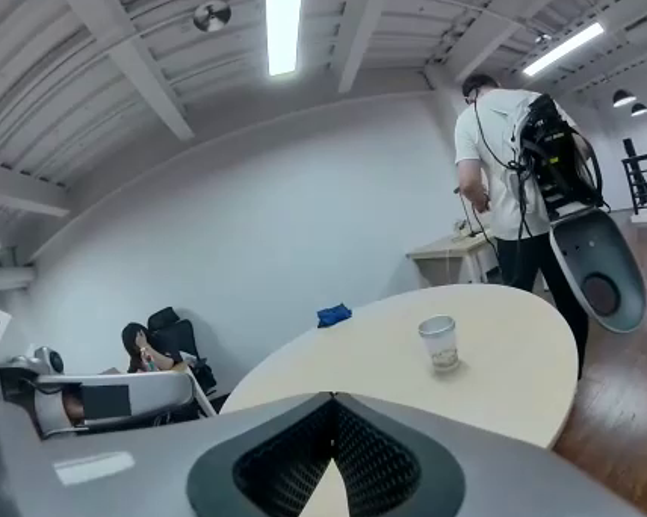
The distance from the camera to pixel (179, 233) is 198 cm.
Measured from the camera, the cup near (440, 340) is 36 cm away.
The vector from the cup near (440, 340) to pixel (177, 141) has a length of 265 cm.
The z-distance from the camera to pixel (182, 135) is 187 cm.
Measured from the camera, the closer of pixel (356, 371) and pixel (232, 356) is pixel (356, 371).
From where the picture was taken, pixel (304, 265) is about 212 cm away.
The vector from pixel (284, 277) to pixel (304, 265) has a length of 21 cm.
